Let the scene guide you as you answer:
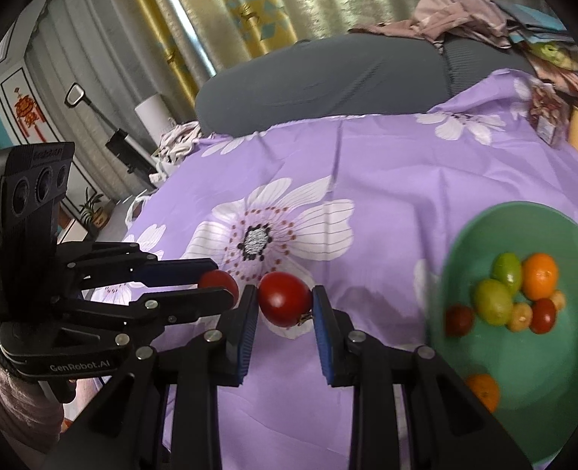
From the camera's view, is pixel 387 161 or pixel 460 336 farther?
pixel 387 161

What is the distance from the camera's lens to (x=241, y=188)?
1.293ft

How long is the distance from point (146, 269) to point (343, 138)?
39.6 centimetres

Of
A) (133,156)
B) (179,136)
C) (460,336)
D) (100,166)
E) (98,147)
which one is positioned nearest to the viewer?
(460,336)

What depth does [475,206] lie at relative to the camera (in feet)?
0.694

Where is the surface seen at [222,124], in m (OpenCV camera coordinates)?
(-0.211, -0.349, 0.652)

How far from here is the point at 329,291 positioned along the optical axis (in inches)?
8.40

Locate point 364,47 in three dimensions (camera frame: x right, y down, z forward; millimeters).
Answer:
(183, -450, 397)

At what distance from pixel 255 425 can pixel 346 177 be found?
0.318 m

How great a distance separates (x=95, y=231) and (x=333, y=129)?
2285 mm

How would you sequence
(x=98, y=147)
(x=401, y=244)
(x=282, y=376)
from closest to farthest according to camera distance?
(x=282, y=376)
(x=401, y=244)
(x=98, y=147)

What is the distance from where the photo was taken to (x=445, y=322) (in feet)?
0.478

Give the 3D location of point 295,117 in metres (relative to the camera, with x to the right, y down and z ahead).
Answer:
(0.017, -0.313, 0.562)

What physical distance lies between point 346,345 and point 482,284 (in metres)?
0.157

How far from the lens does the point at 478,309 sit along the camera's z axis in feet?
0.454

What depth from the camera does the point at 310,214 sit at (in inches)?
10.42

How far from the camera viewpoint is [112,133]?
51.01 inches

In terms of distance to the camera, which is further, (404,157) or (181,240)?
(181,240)

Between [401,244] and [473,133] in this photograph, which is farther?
[473,133]

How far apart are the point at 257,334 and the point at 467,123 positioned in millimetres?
495

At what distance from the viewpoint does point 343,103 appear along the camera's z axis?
1.622 feet

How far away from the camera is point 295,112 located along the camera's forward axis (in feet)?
1.820

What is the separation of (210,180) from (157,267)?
14.62 inches
